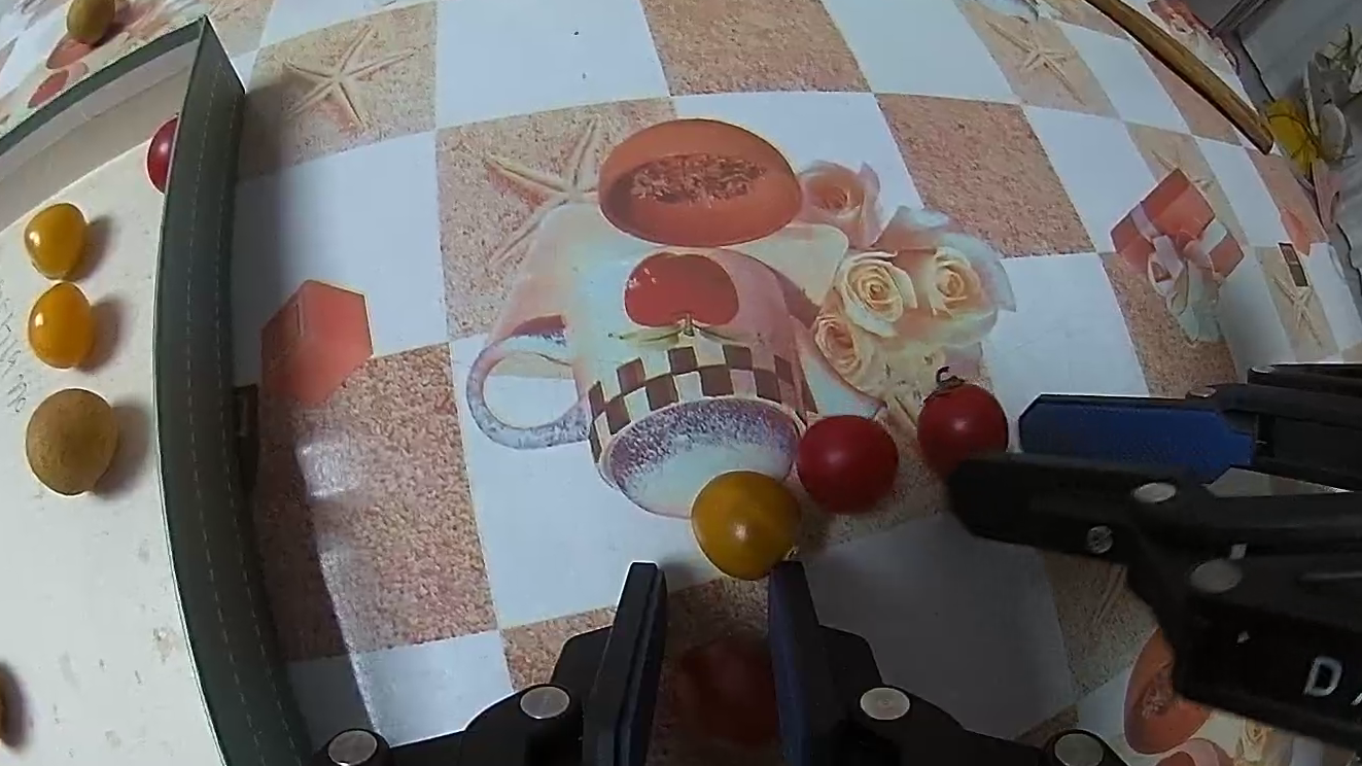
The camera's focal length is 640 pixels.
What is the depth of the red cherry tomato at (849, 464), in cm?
13.7
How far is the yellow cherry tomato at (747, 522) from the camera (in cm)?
12.6
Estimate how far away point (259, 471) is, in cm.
11.7
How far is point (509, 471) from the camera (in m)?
0.130
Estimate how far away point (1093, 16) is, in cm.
24.0
